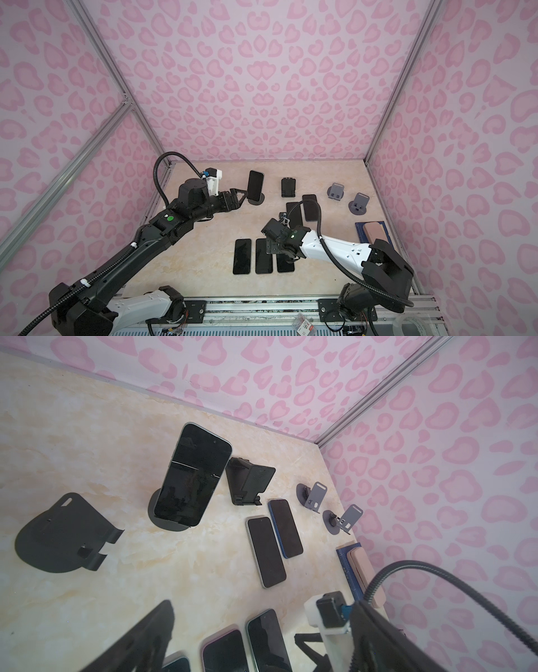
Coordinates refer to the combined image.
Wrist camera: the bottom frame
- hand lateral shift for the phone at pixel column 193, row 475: left 9.7 centimetres
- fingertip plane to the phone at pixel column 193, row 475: 20.4 centimetres
